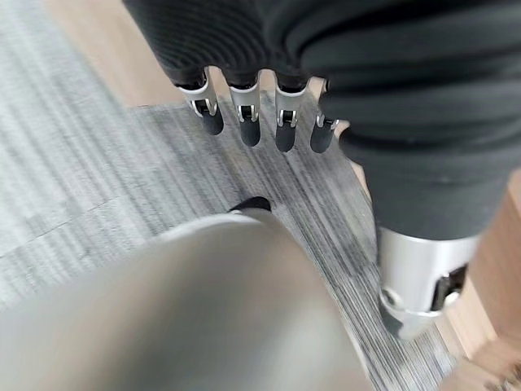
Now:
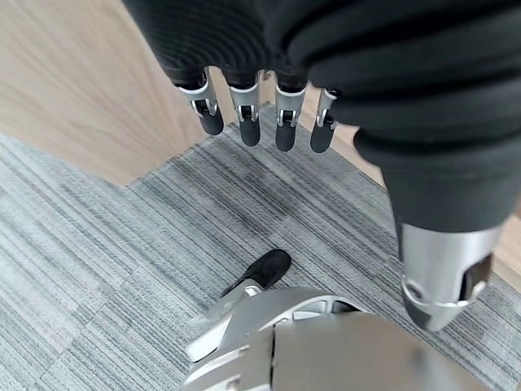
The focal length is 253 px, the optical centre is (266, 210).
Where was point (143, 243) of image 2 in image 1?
[129, 175]
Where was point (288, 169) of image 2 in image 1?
[300, 159]
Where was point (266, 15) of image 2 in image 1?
on the gripper
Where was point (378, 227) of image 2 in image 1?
[357, 245]
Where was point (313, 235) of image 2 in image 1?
[299, 231]
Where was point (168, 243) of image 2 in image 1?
[156, 185]
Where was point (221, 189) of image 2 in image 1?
[229, 152]
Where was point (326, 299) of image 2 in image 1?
moved
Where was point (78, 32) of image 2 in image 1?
out of view
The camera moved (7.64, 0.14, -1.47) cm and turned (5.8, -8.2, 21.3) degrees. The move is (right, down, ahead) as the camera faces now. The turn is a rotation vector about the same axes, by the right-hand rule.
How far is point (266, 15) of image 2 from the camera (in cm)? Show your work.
In image 1: it moves with the camera, so can't triangulate
Depth ~ 5.5 cm
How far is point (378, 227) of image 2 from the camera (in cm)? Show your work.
In image 1: (357, 245)
Lens distortion: small
With the camera's turn undone = (357, 245) rotated by (-5.8, 8.2, -21.3) degrees = (413, 229)
Shift in x = 413 - 378 = 35 px
Pixels from centre = 413 - 266 = 147 px
Depth = (focal length * move right - pixels from centre * move ahead) / shift = (253 * 7.64 - 147 * (-1.47)) / 35 = (1932.92 - (-216.09)) / 35 = 2149.01 / 35 = 61.4 cm
